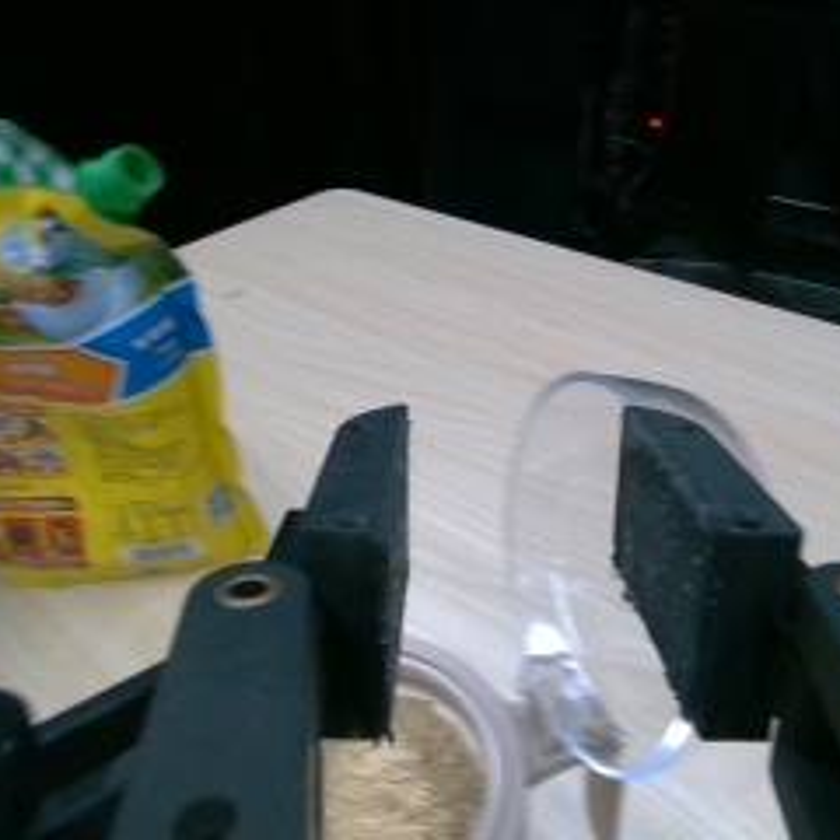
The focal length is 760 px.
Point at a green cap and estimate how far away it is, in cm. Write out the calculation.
Pixel: (120, 173)
Edges: (91, 206), (145, 152)
Size in the image = sqrt((145 - 91)**2 + (206 - 152)**2) = 76 px
Physical size ~ 2.5 cm
Distance = focal length * physical size / size in the image = 760 * 2.5 / 76 = 25.0 cm
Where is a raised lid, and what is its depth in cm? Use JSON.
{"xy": [568, 526], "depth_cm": 18.6}
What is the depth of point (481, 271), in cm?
59.9
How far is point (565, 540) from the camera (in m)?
0.186
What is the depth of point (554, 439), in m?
0.178
